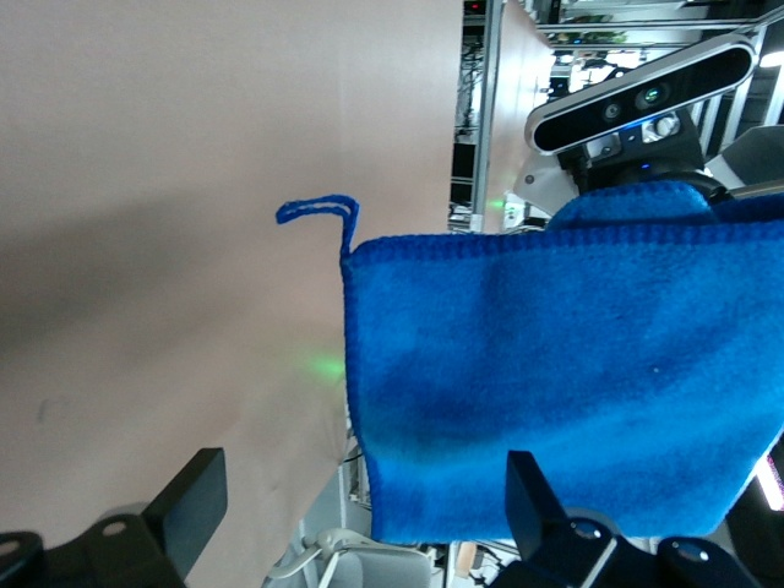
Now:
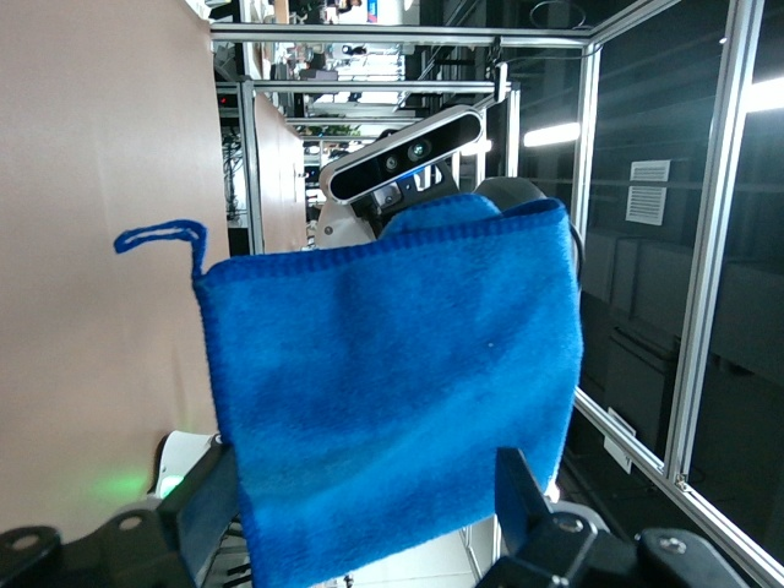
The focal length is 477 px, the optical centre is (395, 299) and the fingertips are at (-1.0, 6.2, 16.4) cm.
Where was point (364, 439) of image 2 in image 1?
[486, 439]
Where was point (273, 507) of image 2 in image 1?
[397, 467]
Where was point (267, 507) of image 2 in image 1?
[391, 466]
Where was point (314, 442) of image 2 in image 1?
[434, 432]
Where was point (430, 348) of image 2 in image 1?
[578, 361]
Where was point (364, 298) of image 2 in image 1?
[511, 295]
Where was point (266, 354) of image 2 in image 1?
[401, 337]
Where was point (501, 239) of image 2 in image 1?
[697, 250]
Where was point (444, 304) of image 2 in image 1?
[605, 314]
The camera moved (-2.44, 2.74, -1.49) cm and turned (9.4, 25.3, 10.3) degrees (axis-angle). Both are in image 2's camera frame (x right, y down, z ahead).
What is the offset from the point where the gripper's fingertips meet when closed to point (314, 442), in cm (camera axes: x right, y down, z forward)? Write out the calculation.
Same point in image 1: (434, 432)
Lens distortion: small
Without the rotation = (434, 432) rotated by (-9.4, -25.3, -10.3) degrees = (247, 542)
Parallax in y = 542 - 442 = 100 px
Pixels from centre = 542 - 299 = 243 px
Depth = (focal length * move down - pixels from centre * move ahead) / parallax = (477 * 2.74 - 243 * (-1.49)) / 100 = (1306.98 - (-362.07)) / 100 = 1669.05 / 100 = 16.7 cm
Right of the camera = (x - centre x) * depth / focal length = (314 - 395) * 16.7 / 477 = -2.8 cm
Down from the camera = (y - centre y) * depth / focal length = (442 - 299) * 16.7 / 477 = 5.0 cm
Offset = (right, down, depth) - fingertips = (-2.8, 5.0, 16.7) - (-1.0, 6.2, 16.4) = (-1.8, -1.2, 0.3) cm
Between the fingers? maybe
